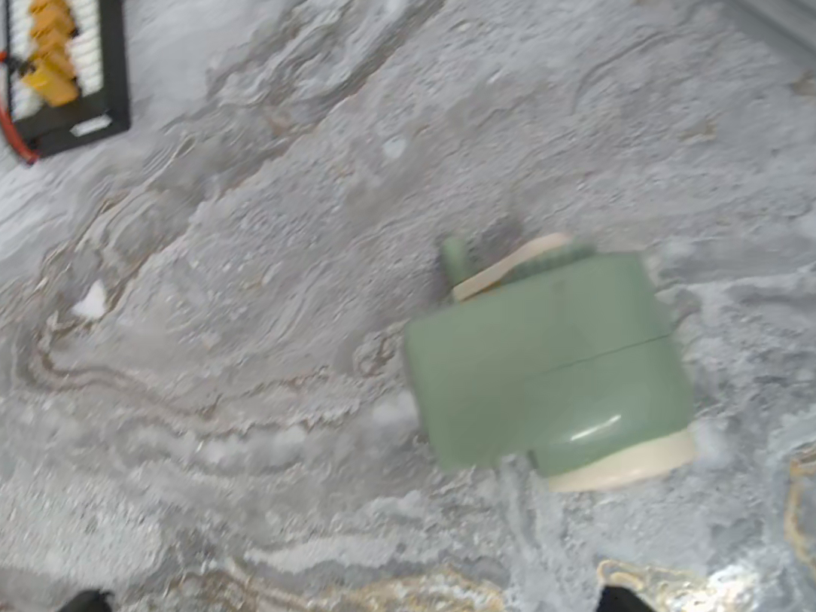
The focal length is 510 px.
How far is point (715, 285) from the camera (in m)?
0.20
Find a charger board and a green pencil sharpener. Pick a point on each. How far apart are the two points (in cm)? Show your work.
Charger board: pixel (64, 23), depth ≈ 28.3 cm
Green pencil sharpener: pixel (542, 367), depth ≈ 15.7 cm
Offset in the image plane ≈ 28.0 cm
Depth offset = 28.3 − 15.7 = 12.6 cm
Distance = √(offset in the image plane² + depth offset²) = √(28.0² + 12.6²) = 30.7 cm
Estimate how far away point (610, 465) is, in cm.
15.4
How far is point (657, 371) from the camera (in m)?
0.15
